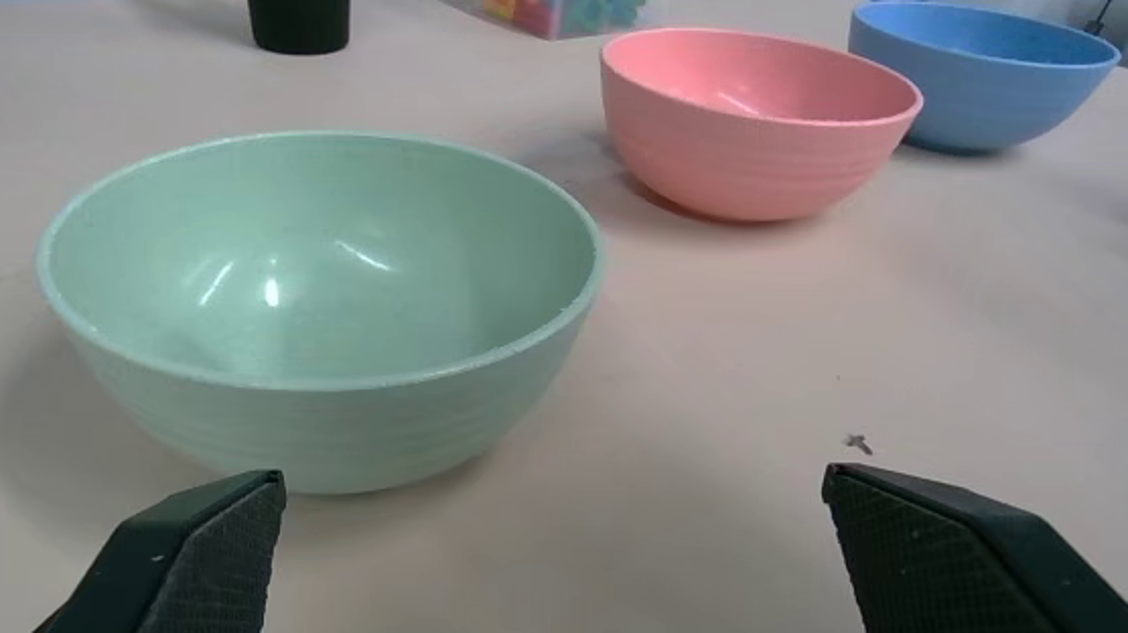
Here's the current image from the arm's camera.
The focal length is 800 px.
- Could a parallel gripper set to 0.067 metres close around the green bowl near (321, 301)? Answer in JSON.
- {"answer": false}
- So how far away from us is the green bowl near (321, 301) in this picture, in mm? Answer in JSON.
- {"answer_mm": 265}
